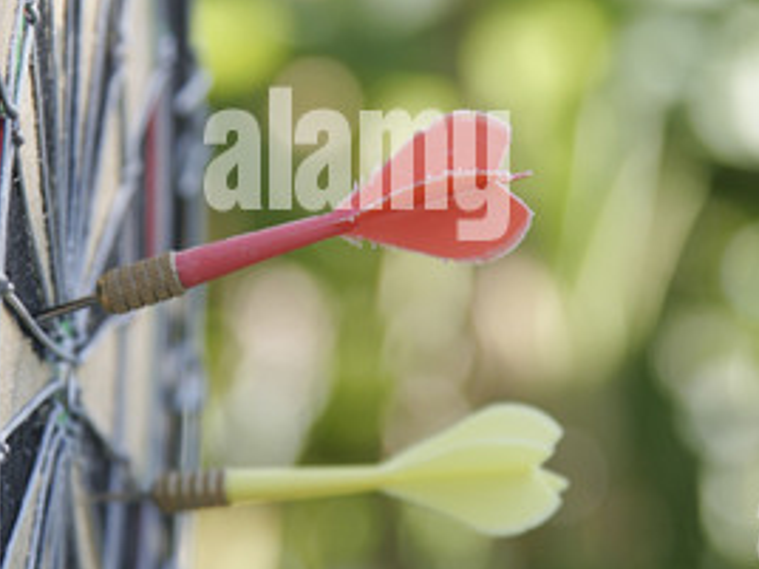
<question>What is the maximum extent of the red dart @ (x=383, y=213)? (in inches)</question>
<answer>That's around 4.0 in.</answer>
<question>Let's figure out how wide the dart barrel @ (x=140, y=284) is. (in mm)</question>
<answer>Approximately 10 mm.</answer>
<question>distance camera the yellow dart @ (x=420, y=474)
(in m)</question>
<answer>I'd estimate 0.613 m.</answer>
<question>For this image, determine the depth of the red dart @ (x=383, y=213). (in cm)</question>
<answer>Approximately 56.4 cm.</answer>
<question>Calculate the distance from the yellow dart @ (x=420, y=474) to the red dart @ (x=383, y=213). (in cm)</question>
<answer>About 7.8 cm.</answer>
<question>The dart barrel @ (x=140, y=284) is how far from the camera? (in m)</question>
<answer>About 0.563 m from the camera.</answer>
